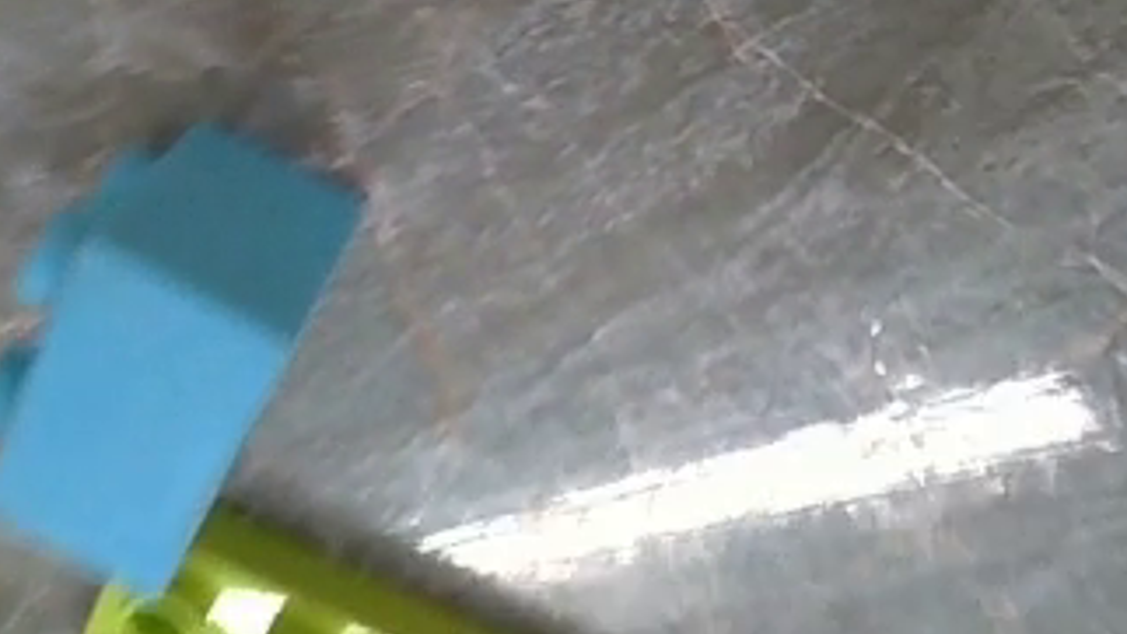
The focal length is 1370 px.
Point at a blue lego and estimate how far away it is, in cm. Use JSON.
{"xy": [159, 362], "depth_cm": 11.5}
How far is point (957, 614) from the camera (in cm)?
15.1
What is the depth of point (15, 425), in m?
0.120
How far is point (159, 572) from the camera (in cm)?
12.6
